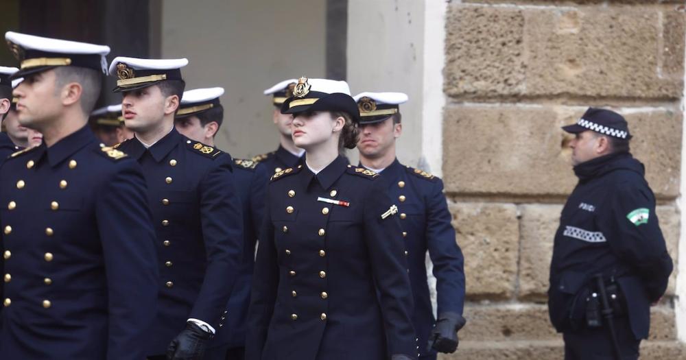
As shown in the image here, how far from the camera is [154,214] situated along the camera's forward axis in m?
8.34

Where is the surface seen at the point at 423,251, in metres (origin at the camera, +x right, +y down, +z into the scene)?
(0.36, 0.31, 10.03)

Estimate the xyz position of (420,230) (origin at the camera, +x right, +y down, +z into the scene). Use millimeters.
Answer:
(341, 222, 9969)

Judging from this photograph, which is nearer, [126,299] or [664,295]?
[126,299]

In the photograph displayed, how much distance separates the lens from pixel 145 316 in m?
6.46

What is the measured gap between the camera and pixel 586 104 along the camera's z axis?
12.1 m

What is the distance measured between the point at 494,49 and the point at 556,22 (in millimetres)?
393

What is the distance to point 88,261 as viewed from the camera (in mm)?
6398

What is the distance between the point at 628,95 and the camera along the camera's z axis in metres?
12.1

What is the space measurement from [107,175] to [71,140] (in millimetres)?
176

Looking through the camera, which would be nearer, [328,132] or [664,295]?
[328,132]

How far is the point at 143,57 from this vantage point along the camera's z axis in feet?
46.8

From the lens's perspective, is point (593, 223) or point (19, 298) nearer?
point (19, 298)

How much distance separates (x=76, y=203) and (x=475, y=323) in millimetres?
5862

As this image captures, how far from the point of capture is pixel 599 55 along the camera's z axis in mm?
12086

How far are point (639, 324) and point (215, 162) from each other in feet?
9.13

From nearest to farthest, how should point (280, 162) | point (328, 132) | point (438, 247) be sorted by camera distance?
point (328, 132)
point (438, 247)
point (280, 162)

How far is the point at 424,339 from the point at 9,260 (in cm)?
368

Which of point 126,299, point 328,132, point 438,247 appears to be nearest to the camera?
point 126,299

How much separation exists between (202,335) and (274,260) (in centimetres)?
53

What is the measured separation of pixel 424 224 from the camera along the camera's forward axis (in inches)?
394

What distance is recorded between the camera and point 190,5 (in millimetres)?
14125

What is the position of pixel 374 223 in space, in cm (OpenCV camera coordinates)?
(11, 15, 794)
